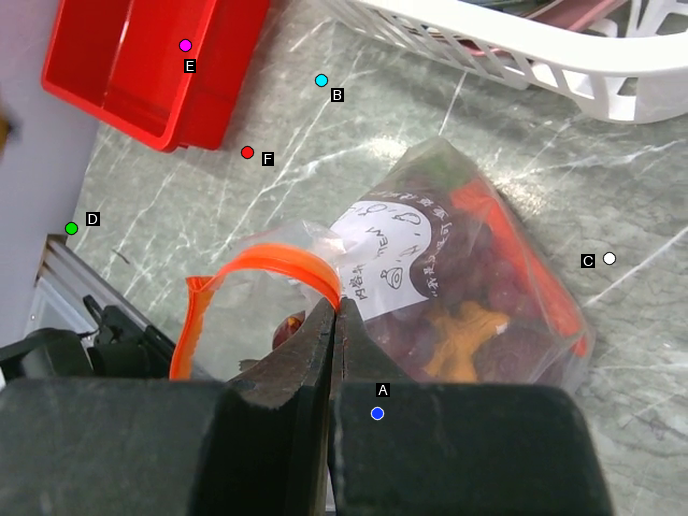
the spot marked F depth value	465 millimeters
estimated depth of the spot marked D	645 millimeters
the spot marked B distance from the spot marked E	222 millimeters
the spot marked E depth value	520 millimeters
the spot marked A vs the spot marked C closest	The spot marked A
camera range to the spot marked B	418 millimeters
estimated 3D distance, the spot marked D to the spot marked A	754 millimeters
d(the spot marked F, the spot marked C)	363 millimeters
